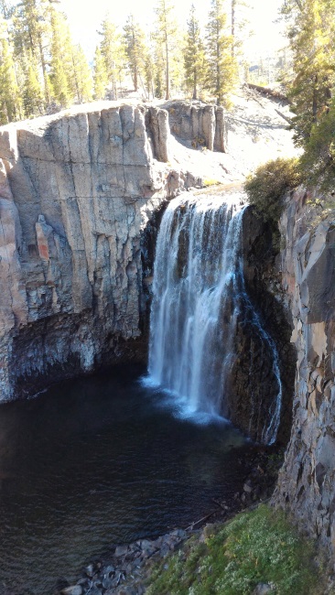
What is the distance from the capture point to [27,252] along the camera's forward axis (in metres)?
26.2

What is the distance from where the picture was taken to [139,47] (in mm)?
50781

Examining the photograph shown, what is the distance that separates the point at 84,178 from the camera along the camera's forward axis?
86.7 ft

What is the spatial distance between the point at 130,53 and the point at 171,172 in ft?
97.5

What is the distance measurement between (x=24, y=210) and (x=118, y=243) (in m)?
5.74

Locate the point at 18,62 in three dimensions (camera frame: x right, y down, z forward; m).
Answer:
(-16.84, -26.59, 51.56)

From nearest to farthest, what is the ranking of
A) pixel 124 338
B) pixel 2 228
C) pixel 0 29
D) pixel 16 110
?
1. pixel 2 228
2. pixel 124 338
3. pixel 0 29
4. pixel 16 110

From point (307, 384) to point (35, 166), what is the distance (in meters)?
20.0

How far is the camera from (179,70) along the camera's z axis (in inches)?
2158

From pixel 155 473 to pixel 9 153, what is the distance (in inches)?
704

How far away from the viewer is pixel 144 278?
1136 inches

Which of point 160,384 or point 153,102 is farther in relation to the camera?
point 153,102

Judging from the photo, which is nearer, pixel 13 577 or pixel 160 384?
pixel 13 577

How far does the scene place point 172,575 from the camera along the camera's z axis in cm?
1253

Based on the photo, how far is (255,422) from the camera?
67.7 ft

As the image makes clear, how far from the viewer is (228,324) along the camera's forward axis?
72.6 feet

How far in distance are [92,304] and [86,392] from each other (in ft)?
17.8

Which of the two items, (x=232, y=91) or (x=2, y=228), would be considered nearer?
(x=2, y=228)

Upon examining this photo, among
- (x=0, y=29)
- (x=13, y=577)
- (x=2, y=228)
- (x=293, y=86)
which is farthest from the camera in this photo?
(x=0, y=29)

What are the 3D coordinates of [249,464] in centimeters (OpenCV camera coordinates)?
(334, 682, 1858)

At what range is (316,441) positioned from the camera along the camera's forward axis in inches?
440

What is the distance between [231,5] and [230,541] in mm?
55004

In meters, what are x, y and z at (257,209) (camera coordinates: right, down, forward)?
(4.06, -3.98, 20.50)
